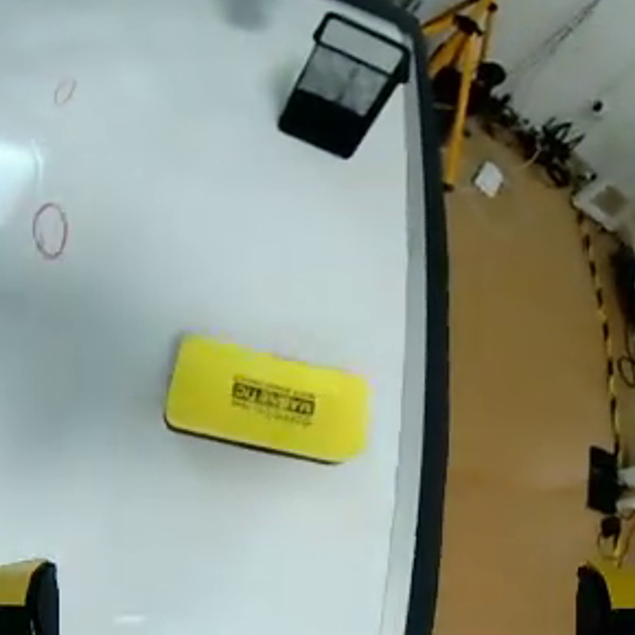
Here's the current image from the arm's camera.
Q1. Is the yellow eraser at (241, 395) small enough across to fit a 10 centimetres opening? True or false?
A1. true

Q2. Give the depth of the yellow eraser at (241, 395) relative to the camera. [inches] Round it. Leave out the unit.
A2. 9

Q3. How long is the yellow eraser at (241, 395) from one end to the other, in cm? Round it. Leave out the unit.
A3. 11

